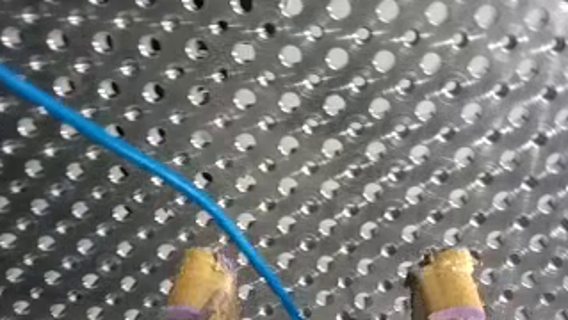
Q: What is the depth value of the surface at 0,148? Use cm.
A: 26.0 cm.
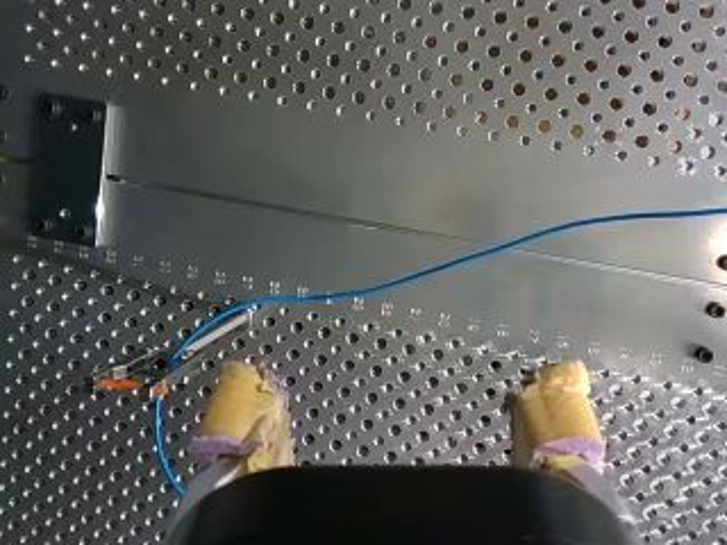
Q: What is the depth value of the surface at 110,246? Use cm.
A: 49.3 cm.
